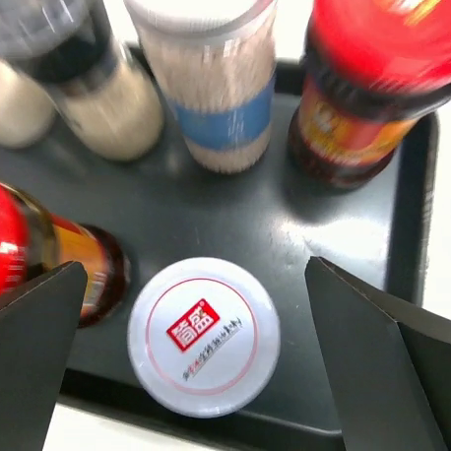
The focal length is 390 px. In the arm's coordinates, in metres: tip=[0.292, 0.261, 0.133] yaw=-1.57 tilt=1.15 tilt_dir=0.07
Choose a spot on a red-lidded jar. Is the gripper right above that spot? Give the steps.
Red-lidded jar: pixel (395, 44)
Spot straight below the gripper: (200, 272)
Error right in the picture ≈ 0.075 m
Error up in the picture ≈ 0.068 m
Picture right, in the arm's axes = (cos(yaw), sin(yaw)) = (cos(-1.57), sin(-1.57)) = (0.001, -1.000)
Picture up, in the arm's axes = (-sin(yaw), cos(yaw)) = (1.000, 0.001)
Move = error right × picture right + error up × picture up = 0.075 × (0.001, -1.000) + 0.068 × (1.000, 0.001) = (0.068, -0.075) m
Goal = tip + move = (0.292, 0.261) + (0.068, -0.075) = (0.360, 0.186) m
Distance to move = √(0.068² + (-0.075)²) = 0.101 m
Lined up (within 0.02 m)? 0.101 ≥ 0.02, so no
